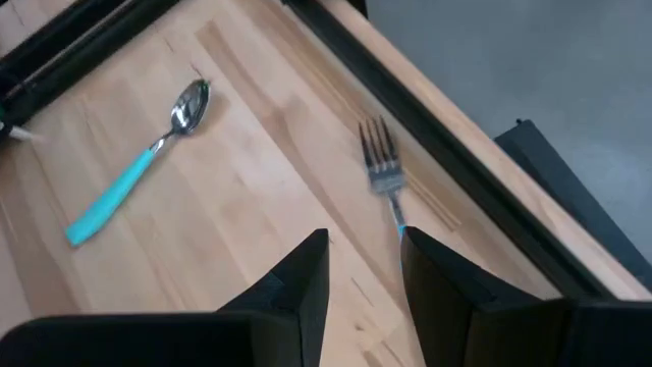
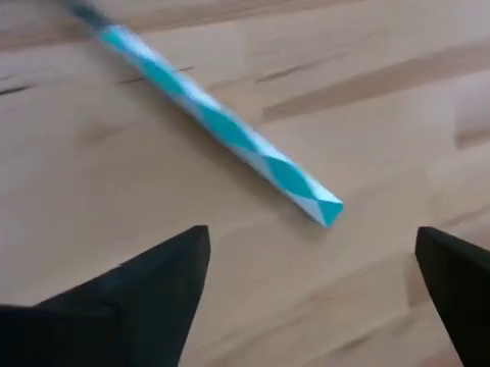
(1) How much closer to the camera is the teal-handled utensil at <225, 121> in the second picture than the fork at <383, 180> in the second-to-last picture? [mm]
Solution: 137 mm
